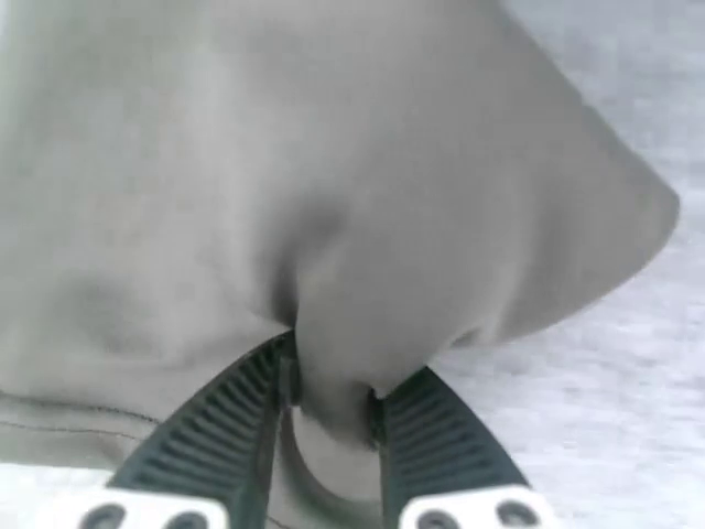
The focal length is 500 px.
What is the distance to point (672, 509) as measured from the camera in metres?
0.199

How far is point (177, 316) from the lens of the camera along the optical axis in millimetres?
156

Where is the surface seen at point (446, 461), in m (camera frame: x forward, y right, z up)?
(0.088, 0.015, -0.035)

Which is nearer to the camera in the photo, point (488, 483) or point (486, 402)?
point (488, 483)

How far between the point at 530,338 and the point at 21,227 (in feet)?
0.530

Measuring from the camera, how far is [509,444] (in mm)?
188

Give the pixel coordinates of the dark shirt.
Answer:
[331,165]

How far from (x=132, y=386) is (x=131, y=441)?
2.3 centimetres

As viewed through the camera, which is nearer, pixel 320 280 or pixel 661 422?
pixel 320 280

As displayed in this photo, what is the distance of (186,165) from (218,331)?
0.171 ft

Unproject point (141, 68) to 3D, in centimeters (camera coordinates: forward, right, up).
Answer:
(12.8, -5.7, 5.0)

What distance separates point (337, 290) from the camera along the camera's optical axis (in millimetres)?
138

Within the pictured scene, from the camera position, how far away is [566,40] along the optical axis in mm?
128

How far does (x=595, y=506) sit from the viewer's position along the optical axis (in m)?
0.200

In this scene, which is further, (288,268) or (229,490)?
(288,268)

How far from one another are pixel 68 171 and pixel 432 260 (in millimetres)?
104

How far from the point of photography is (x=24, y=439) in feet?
0.584

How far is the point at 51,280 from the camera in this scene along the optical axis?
5.94 inches
